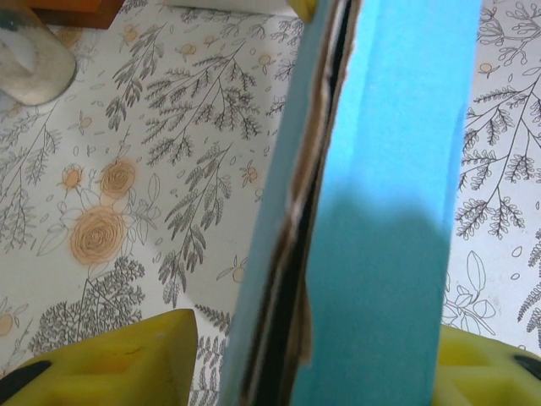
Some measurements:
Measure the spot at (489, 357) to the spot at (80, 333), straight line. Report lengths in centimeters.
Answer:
Somewhere around 21.3cm.
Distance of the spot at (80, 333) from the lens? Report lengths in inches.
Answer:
The camera is 7.7in from the spot at (80, 333).
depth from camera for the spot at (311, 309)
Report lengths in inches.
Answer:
2.0in or so.
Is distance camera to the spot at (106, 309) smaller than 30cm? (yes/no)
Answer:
Yes
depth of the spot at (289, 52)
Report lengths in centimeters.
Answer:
The camera is 24.6cm from the spot at (289, 52).
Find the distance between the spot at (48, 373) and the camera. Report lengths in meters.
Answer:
0.061m from the camera.
